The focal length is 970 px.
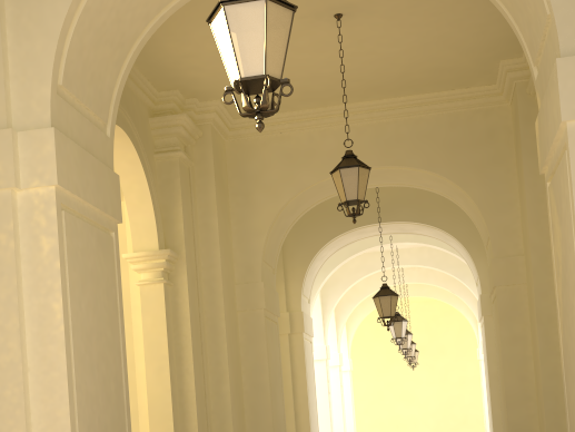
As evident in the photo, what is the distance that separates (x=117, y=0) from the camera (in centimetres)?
803

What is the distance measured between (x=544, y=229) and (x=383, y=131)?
3096 mm

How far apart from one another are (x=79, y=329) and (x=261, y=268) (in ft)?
27.6

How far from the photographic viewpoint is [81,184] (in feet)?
25.2

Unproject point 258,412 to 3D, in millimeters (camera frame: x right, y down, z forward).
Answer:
(-454, 3079, 15113)

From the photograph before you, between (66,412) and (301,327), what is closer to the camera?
(66,412)

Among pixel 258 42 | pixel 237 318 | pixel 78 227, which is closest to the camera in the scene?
pixel 258 42

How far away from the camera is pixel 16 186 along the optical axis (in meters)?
7.13

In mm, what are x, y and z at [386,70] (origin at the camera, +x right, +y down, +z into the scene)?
(1390, -2004, 14381)

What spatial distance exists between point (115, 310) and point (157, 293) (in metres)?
5.40

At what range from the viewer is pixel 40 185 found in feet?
23.6

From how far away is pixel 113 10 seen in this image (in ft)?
26.5

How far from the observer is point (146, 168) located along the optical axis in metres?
13.6

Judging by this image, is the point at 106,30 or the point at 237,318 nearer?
the point at 106,30

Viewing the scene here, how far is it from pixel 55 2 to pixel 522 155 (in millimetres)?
8497

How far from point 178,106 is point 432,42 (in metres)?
3.76

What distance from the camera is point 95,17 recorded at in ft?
25.8

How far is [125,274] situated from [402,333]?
6.66 metres

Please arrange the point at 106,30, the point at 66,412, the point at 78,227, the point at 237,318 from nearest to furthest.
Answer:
the point at 66,412, the point at 78,227, the point at 106,30, the point at 237,318

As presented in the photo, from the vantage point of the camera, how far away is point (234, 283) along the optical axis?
15479mm

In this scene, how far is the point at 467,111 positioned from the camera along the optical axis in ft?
51.0

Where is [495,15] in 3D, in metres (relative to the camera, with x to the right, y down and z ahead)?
(2.58, -2.44, 12.81)

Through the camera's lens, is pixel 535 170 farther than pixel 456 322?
No
